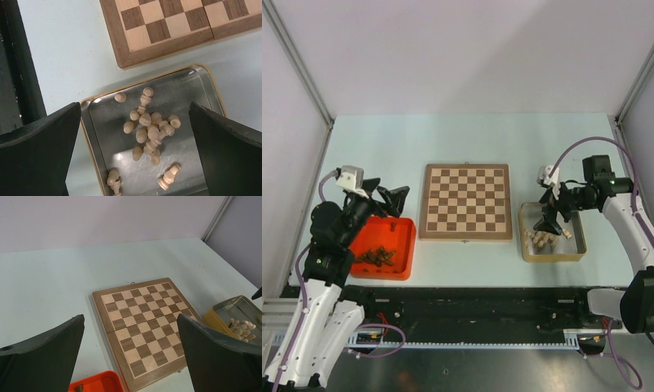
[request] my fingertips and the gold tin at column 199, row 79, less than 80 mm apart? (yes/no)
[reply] no
